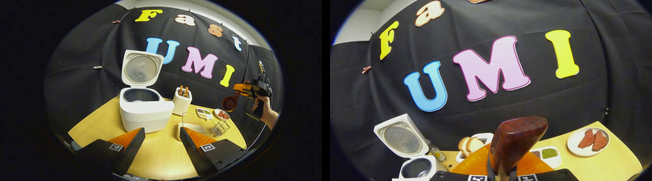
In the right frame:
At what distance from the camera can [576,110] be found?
1.941ft

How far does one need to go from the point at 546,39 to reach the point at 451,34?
20.63 inches

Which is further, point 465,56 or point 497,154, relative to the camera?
point 465,56

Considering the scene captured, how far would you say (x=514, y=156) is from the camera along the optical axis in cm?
6.7

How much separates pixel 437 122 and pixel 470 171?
0.73 meters

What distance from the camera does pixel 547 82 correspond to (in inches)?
22.73

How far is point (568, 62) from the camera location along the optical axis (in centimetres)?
54.3

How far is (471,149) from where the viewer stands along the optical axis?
0.39m

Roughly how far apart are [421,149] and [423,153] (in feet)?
0.07

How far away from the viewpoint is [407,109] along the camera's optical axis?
69.6cm

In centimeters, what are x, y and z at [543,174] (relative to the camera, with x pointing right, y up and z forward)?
(3.6, -6.9, 5.9)

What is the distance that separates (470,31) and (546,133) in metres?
0.80

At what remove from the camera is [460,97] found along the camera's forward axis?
2.121 feet

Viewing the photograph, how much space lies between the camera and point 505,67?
1.923 feet

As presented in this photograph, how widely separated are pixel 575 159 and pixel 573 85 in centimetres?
45.5

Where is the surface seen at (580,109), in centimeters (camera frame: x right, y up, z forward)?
(56.0, -14.1, 58.8)

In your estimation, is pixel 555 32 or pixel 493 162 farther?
pixel 555 32

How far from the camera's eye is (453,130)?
69.8 centimetres

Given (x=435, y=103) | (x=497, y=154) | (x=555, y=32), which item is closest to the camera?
(x=497, y=154)

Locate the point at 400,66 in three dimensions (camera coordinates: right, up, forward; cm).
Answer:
(-63.6, 18.7, 63.7)

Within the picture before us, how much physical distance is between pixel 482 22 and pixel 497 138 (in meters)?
0.66

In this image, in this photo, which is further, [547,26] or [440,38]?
[440,38]

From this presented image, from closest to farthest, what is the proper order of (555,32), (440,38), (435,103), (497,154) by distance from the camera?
(497,154)
(555,32)
(440,38)
(435,103)
